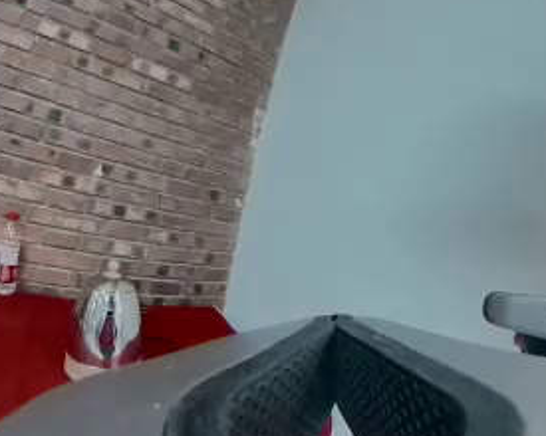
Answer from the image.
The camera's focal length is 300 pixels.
[INFO] depth at the electric kettle near (108, 324): 21.4 in.
[INFO] shallower of the spot at (376, 228) and the spot at (271, 361): The spot at (271, 361).
[INFO] the spot at (271, 361) distance from the electric kettle near (108, 324): 22.7 in.
[INFO] estimated depth of the spot at (435, 195): 22.1 in.
[INFO] the spot at (302, 20) depth from viewpoint: 41.7 in.
[INFO] the spot at (151, 10) observed depth: 33.5 in.
